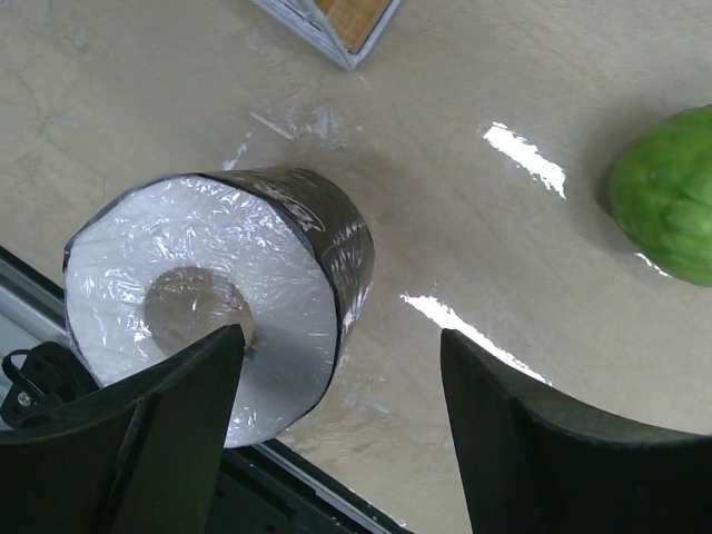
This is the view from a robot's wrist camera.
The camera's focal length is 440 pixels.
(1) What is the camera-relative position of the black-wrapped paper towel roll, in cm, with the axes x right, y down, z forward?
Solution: (-3.1, -0.6, 13.5)
